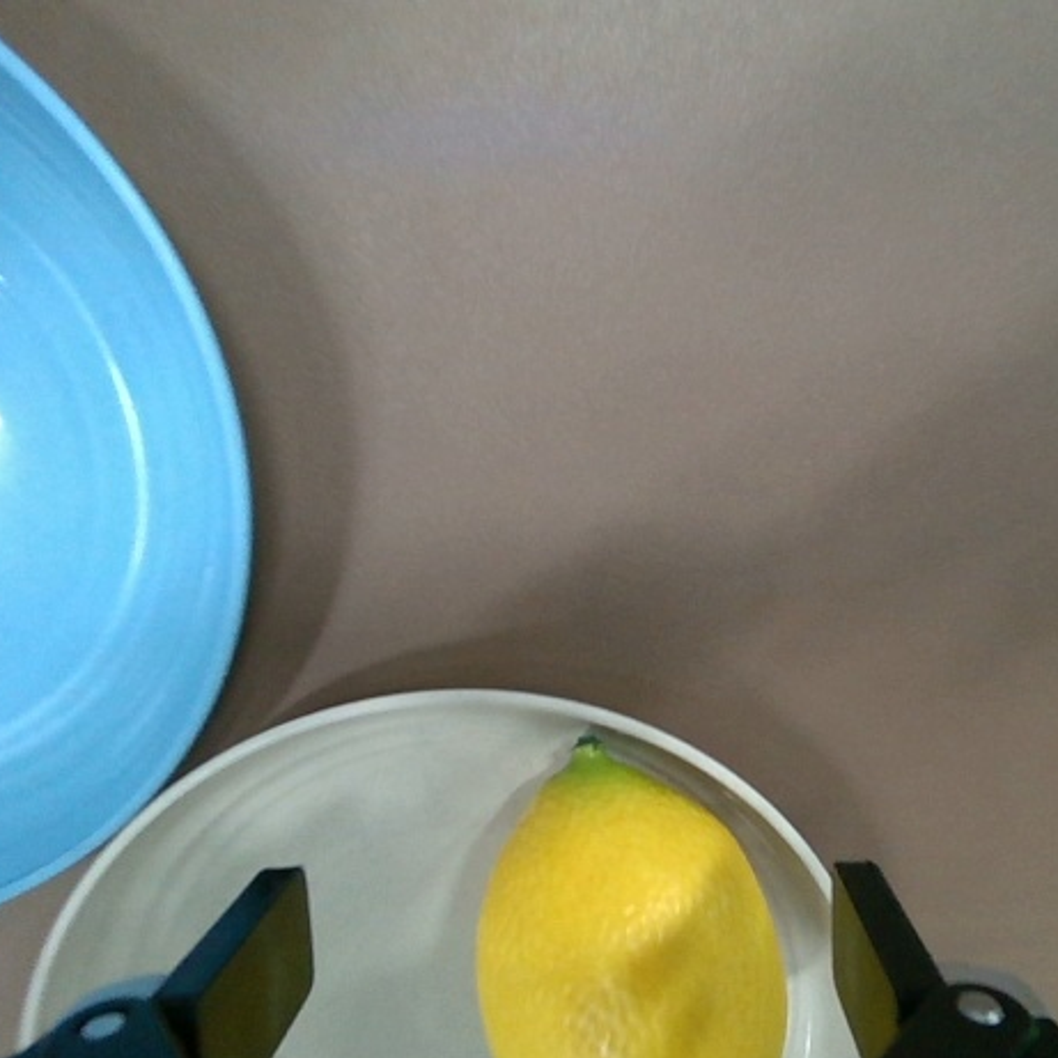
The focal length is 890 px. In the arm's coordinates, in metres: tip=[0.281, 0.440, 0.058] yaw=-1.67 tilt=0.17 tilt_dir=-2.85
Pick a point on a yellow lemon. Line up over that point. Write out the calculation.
Yellow lemon: at (629, 942)
Going straight down, the gripper lands at: (573, 872)
Gap right in the picture ~ 0.010 m
Gap up in the picture ~ -0.008 m
Picture right, in the arm's axes = (cos(yaw), sin(yaw)) = (cos(-1.67), sin(-1.67)) = (-0.099, -0.995)
Picture up, in the arm's axes = (-sin(yaw), cos(yaw)) = (0.995, -0.099)
Move = gap right * picture right + gap up * picture up = 0.010 * (-0.099, -0.995) + (-0.008) * (0.995, -0.099) = (-0.009, -0.009) m
Goal = tip + move = (0.281, 0.440) + (-0.009, -0.009) = (0.272, 0.431) m
Length of the move = sqrt((-0.009)**2 + (-0.009)**2) = 0.013 m
Lined up to begin with (within 0.02 m)? 0.013 < 0.02, so yes
